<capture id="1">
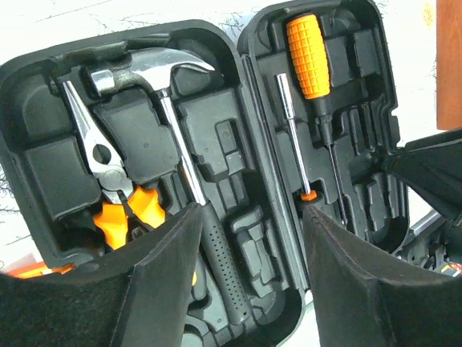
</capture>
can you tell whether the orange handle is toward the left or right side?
right
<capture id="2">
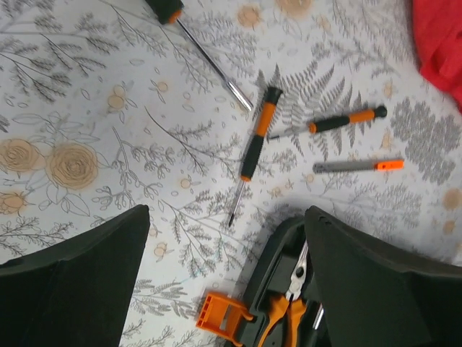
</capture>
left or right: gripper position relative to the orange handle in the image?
left
